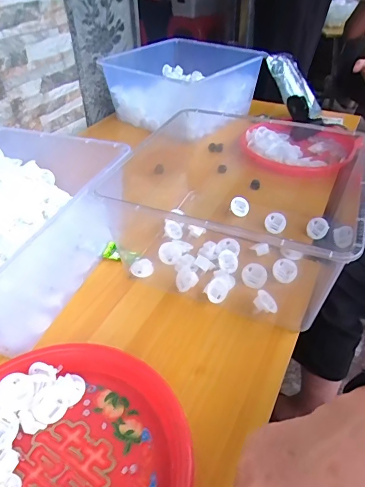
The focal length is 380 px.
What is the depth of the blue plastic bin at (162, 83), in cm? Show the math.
Opposite edges: (106, 82), (264, 54)
Physical span ≈ 36.4 cm
Span in pixels = √((264 - 106)² + (82 - 54)²) = 160 px
Distance from the camera = focal length × physical span / span in pixels = 380 × 36.4 / 160 = 86.5 cm
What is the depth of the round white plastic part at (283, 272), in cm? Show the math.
Opposite edges: (272, 270), (297, 270)
Physical span ≈ 3.4 cm
Span in pixels = 297 - 272 = 25 px
Distance from the camera = focal length × physical span / span in pixels = 380 × 3.4 / 25 = 51.7 cm
